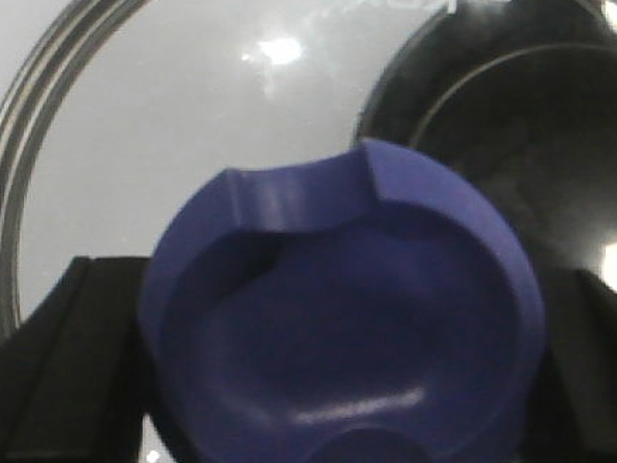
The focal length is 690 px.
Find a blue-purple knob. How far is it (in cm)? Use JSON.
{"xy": [340, 311], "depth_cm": 9.0}
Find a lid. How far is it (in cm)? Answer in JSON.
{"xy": [309, 16], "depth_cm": 30.3}
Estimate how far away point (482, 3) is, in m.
0.218
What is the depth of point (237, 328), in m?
0.090
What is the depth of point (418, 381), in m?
0.091
